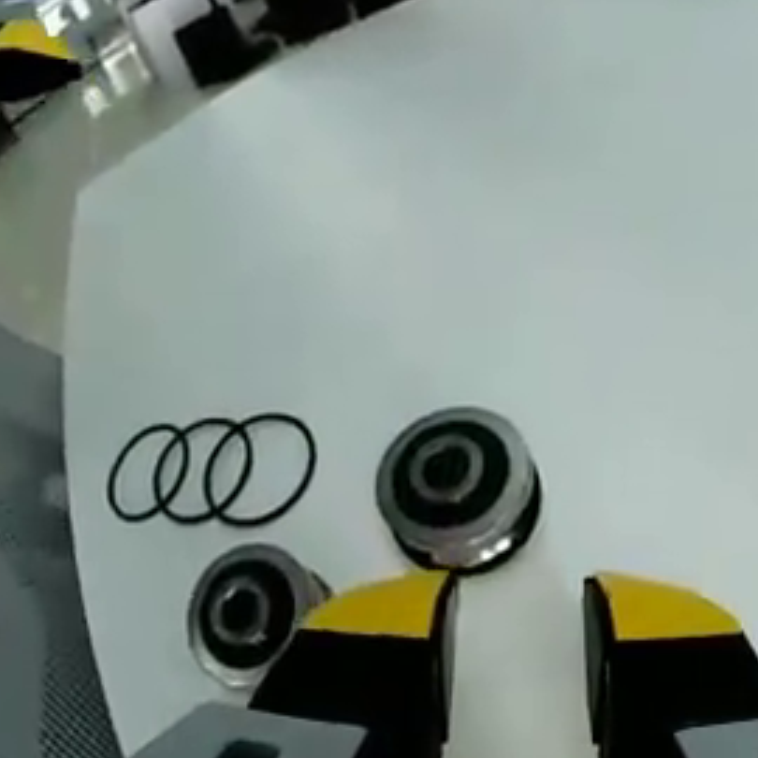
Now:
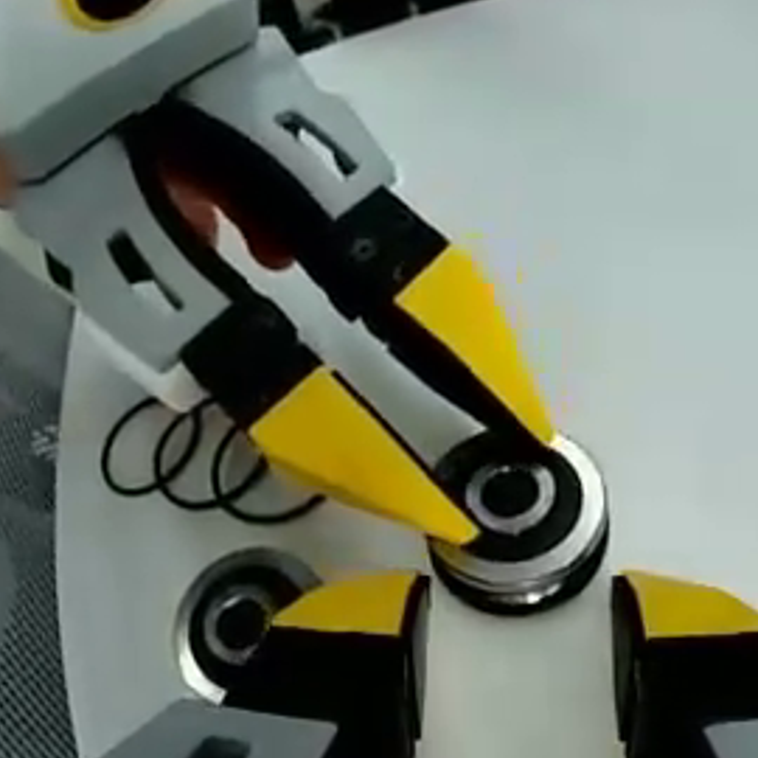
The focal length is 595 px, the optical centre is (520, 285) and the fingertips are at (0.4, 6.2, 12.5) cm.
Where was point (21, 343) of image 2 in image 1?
[15, 400]
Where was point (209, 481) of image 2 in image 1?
[202, 495]
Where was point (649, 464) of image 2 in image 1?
[583, 438]
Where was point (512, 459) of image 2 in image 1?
[447, 435]
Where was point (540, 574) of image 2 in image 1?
[478, 538]
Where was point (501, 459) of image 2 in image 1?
[439, 436]
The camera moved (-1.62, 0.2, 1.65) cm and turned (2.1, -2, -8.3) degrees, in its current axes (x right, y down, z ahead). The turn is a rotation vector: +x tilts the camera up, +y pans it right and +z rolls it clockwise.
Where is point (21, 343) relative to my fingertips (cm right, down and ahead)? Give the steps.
Match in image 1: (15, 400)
Lens distortion: too large to triangulate
Depth by eye ≈ 20.8 cm
Right of the camera ≈ -23.8 cm
Down from the camera ≈ 2.8 cm
From the fingertips = (right, down, depth) − fingertips = (-23.8, 2.8, 20.8) − (0.4, 6.2, 12.5) = (-24.2, -3.4, 8.3) cm
Would the fingertips close on that exact spot? no
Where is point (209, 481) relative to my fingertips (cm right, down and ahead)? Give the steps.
Match in image 1: (202, 495)
Lens distortion: too large to triangulate
Depth by eye ≈ 15.8 cm
Right of the camera ≈ -9.6 cm
Down from the camera ≈ 6.0 cm
From the fingertips = (right, down, depth) − fingertips = (-9.6, 6.0, 15.8) − (0.4, 6.2, 12.5) = (-10.0, -0.2, 3.3) cm
Would the fingertips close on that exact spot? no
